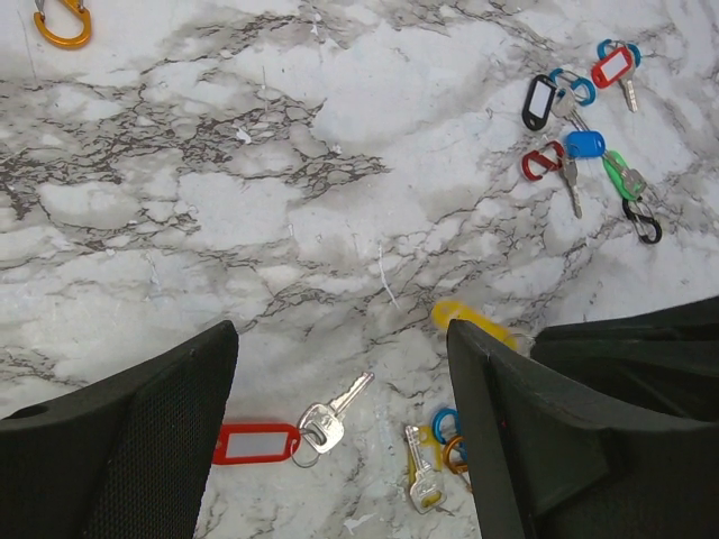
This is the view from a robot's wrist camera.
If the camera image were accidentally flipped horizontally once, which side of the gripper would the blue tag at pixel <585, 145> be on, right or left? Left
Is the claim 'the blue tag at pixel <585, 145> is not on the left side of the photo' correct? Yes
